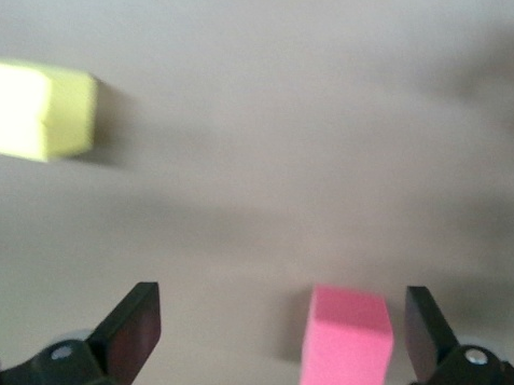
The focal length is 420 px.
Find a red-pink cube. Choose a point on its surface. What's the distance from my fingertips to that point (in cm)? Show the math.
Where the fingertips would meet: pixel (283, 307), depth ≈ 16.4 cm
Red-pink cube: pixel (345, 343), depth ≈ 29.4 cm
Forward = object depth − fingertip depth = 29.4 − 16.4 = 13.0 cm
Right of the fingertips ≈ 3.6 cm
Down from the fingertips ≈ 7.5 cm
Straight-line distance = √(forward² + right² + down²) = √(13.0² + 3.6² + 7.5²) = 15.4 cm
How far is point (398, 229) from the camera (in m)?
0.339
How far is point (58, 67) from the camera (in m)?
0.328
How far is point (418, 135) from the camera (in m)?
0.325
